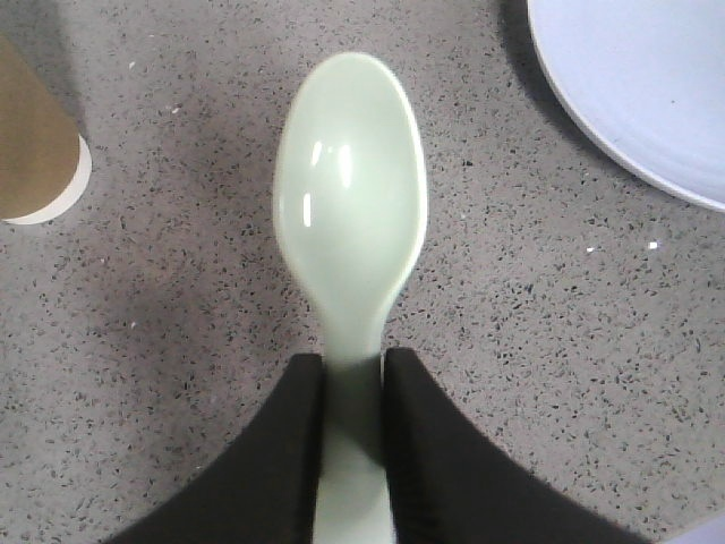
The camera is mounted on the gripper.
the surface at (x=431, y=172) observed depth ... 28 centimetres
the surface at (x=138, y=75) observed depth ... 30 centimetres
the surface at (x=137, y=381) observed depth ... 26 centimetres
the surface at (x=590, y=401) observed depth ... 25 centimetres
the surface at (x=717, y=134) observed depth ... 27 centimetres
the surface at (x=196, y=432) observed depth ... 25 centimetres
